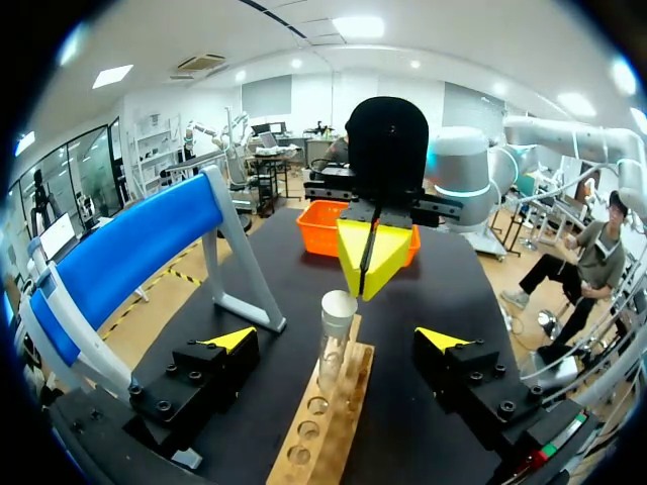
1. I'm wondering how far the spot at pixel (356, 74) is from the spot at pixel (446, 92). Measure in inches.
84.5 in.
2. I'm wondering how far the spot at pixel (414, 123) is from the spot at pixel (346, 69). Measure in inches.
216.0 in.
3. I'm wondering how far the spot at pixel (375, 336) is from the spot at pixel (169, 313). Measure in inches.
62.1 in.
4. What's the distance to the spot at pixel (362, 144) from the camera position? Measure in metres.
0.160 m.
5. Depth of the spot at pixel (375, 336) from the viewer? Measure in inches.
13.6 in.
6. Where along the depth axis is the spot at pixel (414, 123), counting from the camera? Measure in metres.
0.137 m.
